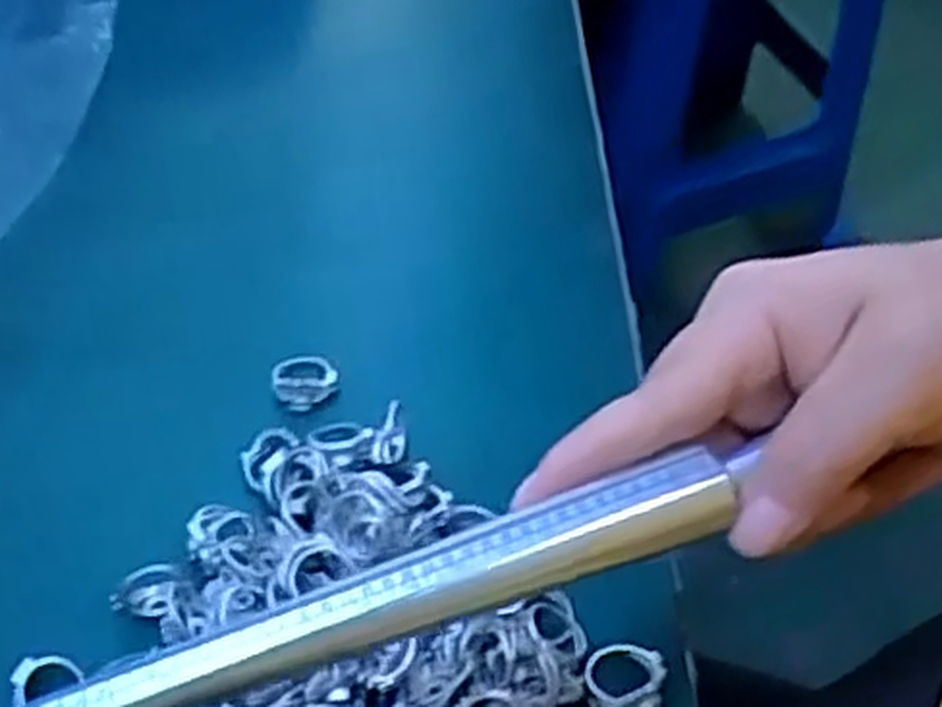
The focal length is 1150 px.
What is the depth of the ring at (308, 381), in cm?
40.9
